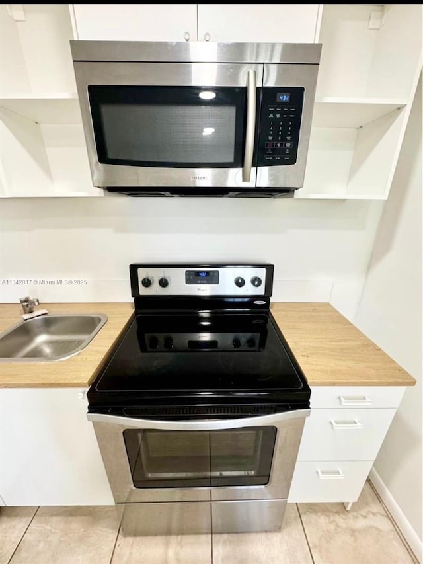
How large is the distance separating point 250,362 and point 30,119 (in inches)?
53.6

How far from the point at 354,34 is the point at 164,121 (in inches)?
36.1

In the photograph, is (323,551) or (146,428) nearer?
(146,428)

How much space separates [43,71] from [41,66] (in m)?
0.02

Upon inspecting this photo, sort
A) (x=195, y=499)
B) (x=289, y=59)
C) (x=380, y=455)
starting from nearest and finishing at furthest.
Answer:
(x=289, y=59), (x=195, y=499), (x=380, y=455)

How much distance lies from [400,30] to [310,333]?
118 cm

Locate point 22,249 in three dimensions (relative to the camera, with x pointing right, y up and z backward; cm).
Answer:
(-98, 17, -135)

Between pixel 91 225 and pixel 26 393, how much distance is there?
80 centimetres

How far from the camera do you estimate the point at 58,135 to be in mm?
1173

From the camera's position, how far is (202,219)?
133 cm

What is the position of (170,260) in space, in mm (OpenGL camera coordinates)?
(-221, 113, -1391)

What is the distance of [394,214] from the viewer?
1.24 metres

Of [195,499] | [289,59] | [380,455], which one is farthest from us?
[380,455]

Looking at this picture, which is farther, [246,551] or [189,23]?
[246,551]

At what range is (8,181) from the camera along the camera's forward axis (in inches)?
40.3

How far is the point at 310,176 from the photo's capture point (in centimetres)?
126

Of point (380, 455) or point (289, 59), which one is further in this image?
point (380, 455)

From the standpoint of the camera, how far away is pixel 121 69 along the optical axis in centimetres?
79

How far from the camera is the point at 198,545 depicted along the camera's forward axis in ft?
3.71

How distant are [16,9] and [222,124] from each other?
0.98m

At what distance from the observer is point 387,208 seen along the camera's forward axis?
4.19 ft

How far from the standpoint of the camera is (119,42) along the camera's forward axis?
76 centimetres

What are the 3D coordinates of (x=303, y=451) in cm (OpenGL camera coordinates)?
(37, -67, -103)
